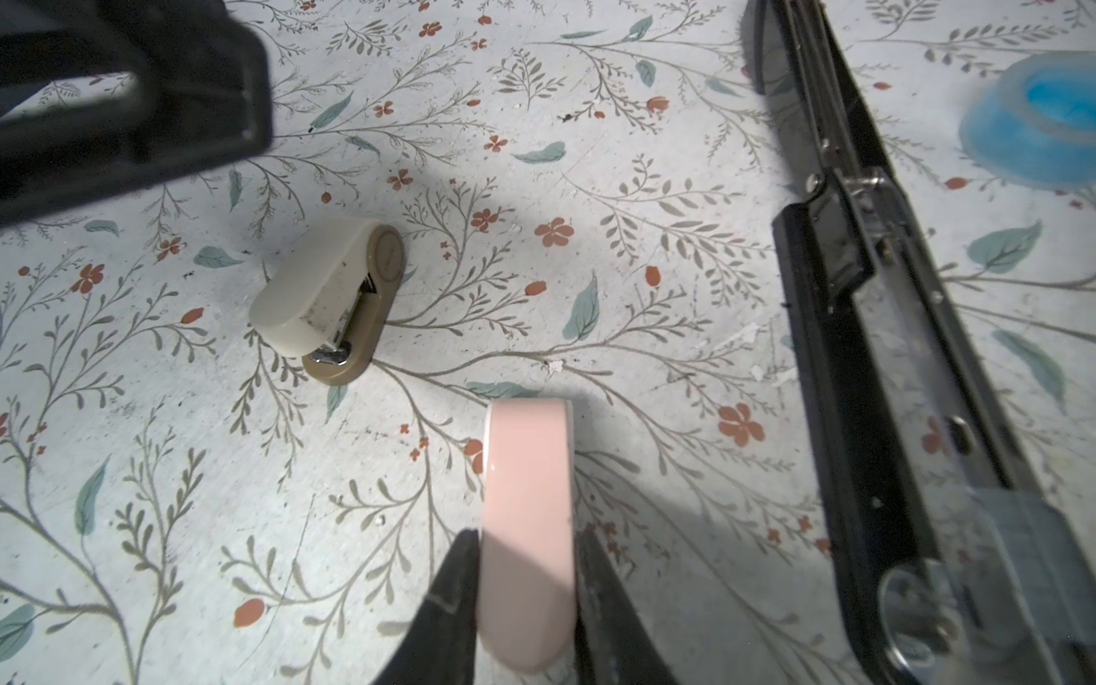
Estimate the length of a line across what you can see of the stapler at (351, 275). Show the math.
Actual size ≈ 6.2 cm
Edge pixels: (293, 356), (388, 225)
Size in the image = sqrt((388 - 293)^2 + (356 - 225)^2) = 162 px
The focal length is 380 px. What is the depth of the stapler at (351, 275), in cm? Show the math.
Distance from the camera = focal length * actual size / size in the image = 380 * 6.2 / 162 = 14.5 cm
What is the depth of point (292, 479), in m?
0.15
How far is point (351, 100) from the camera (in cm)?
24.7
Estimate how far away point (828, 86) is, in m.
0.15
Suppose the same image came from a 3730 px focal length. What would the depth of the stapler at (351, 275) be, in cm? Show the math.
Distance from the camera = focal length * actual size / size in the image = 3730 * 6.2 / 162 = 142.8 cm
